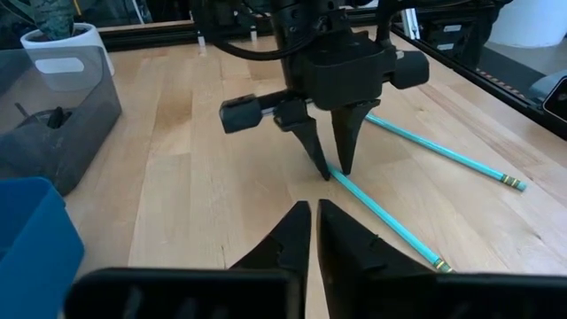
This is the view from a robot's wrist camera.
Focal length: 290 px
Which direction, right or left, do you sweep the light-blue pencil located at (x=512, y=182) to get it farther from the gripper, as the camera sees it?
Right
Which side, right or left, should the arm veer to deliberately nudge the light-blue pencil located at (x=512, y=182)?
Right
